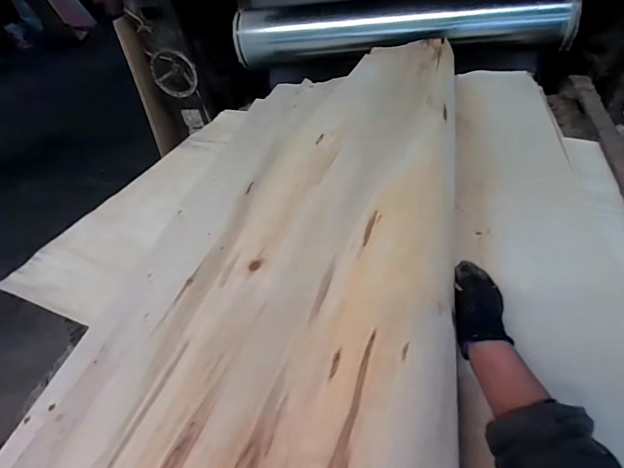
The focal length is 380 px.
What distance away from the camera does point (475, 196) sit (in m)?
0.762

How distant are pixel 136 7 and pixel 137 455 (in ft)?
3.999

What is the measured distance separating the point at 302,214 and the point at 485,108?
684 millimetres

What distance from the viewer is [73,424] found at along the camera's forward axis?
50.0 cm

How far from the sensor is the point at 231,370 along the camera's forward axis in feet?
1.392

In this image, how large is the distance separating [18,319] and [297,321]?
6.463ft

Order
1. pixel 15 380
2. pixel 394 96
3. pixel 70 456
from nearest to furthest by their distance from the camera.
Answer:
pixel 70 456, pixel 394 96, pixel 15 380

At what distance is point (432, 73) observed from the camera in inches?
33.77

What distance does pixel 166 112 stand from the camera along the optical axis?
1381mm

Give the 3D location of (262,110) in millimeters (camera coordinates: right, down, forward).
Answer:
(-149, -380, 1158)

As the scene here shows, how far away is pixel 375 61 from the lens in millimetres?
982

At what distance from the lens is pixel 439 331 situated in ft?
1.399

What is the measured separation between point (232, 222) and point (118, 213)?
0.362 meters

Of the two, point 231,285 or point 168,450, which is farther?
point 231,285

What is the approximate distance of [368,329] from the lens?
40.8cm

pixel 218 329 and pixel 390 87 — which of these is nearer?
pixel 218 329

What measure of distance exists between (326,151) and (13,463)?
1.921ft

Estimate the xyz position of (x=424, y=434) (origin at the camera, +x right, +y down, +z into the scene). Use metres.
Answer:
(0.102, 0.180, 0.347)

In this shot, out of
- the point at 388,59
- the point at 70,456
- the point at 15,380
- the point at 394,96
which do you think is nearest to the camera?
the point at 70,456

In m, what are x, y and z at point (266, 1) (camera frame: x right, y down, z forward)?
(-0.160, -0.825, 1.317)

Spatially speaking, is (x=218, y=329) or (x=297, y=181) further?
(x=297, y=181)

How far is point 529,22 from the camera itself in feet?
3.473

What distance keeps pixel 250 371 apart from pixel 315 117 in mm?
543
